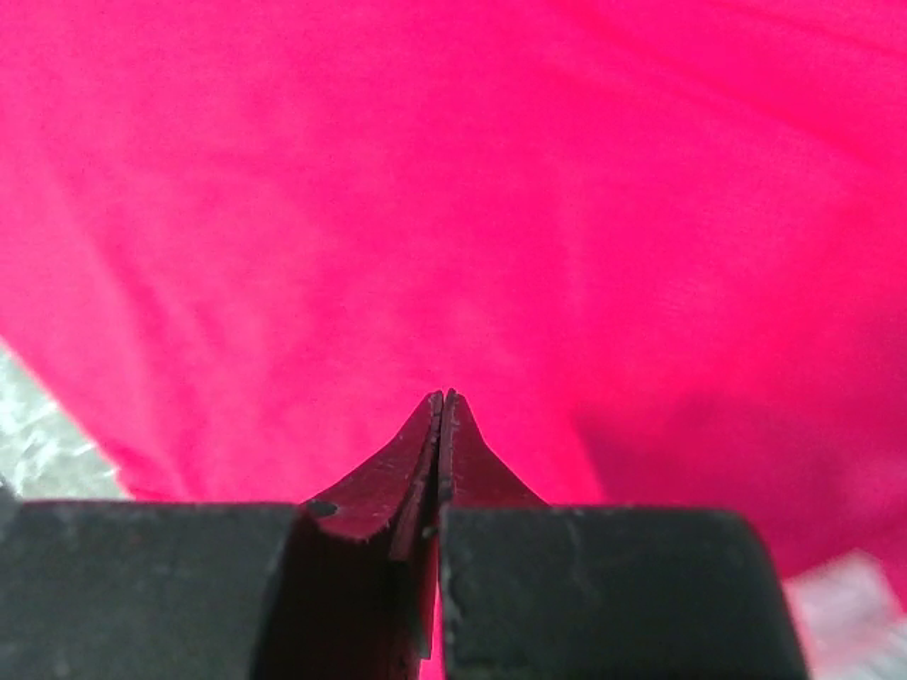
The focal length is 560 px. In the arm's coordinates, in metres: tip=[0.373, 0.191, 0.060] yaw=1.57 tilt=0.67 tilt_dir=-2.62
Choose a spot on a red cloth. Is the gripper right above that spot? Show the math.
Red cloth: at (615, 220)
Going straight down, the gripper lands at: (500, 354)
Gap right in the image ≈ 0.035 m
Gap up in the image ≈ 0.046 m
Image right, in the arm's axes = (cos(yaw), sin(yaw)) = (cos(1.57), sin(1.57)) = (0.001, 1.000)
Image up, in the arm's axes = (-sin(yaw), cos(yaw)) = (-1.000, 0.001)
Move = gap right * image right + gap up * image up = 0.035 * (0.001, 1.000) + 0.046 * (-1.000, 0.001) = (-0.046, 0.035) m
New position = tip + move = (0.373, 0.191) + (-0.046, 0.035) = (0.327, 0.226) m
Length of the move = sqrt((-0.046)^2 + 0.035^2) = 0.058 m
Lined up (within 0.02 m)? 0.058 >= 0.02, so no
